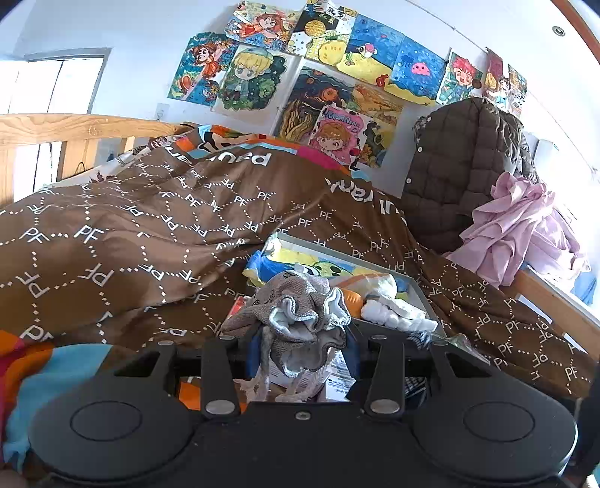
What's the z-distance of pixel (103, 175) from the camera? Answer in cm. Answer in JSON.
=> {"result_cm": 50.5}
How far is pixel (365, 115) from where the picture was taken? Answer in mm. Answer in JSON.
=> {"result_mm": 1188}
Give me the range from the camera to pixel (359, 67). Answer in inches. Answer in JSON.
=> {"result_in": 42.9}
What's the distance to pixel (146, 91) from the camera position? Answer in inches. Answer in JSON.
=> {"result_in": 41.4}
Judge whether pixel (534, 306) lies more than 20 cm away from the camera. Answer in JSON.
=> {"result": true}
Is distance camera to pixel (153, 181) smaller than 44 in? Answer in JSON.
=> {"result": true}
